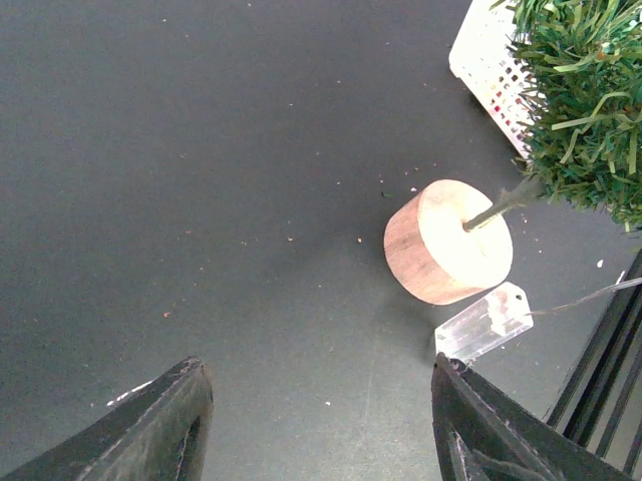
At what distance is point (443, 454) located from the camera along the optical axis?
0.283 feet

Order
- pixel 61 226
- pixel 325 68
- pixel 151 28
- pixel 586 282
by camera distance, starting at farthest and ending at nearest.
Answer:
pixel 586 282 > pixel 325 68 > pixel 151 28 > pixel 61 226

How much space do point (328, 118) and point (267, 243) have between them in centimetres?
14.6

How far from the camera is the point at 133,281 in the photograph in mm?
247

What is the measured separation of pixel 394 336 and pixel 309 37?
0.309 m

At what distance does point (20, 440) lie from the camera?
197 mm

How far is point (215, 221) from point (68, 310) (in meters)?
0.106

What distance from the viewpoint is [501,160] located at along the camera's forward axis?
0.450 metres

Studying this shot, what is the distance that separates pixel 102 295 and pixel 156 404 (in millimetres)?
198

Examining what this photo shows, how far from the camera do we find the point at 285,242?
30.0 cm

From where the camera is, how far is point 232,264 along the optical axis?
27.7 cm

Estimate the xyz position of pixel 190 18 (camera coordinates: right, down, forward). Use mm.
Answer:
(-119, -203, 351)

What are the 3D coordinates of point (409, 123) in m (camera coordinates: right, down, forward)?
(0.092, -0.126, 0.412)

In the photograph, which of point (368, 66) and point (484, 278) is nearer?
point (484, 278)

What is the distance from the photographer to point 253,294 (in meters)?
0.274

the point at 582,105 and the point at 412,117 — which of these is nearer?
the point at 582,105

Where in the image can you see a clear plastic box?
(484, 321)

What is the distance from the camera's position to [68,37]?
0.296 metres
